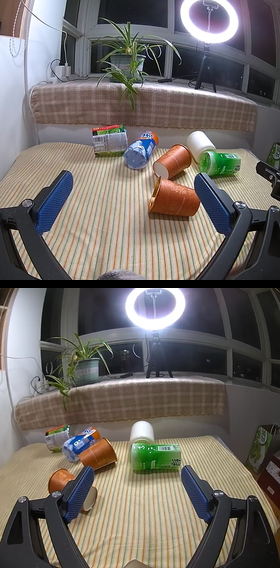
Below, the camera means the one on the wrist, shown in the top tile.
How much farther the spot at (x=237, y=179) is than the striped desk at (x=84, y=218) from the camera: 4.9 in.
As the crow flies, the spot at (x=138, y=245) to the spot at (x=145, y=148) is 9.0 in.
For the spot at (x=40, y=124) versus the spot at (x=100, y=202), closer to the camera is the spot at (x=100, y=202).
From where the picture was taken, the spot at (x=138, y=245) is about 7.7 in away.
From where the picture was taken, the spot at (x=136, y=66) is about 15.2 in away.
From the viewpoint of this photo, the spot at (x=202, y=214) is 10.1 in away.
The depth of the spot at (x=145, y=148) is 14.4 in.
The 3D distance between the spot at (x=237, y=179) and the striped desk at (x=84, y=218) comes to 16.1 in.
